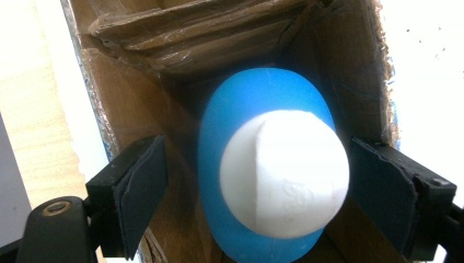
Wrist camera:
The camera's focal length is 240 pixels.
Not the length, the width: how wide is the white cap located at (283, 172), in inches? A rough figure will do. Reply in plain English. The breadth of the white cap located at (283, 172) is about 1 inch.
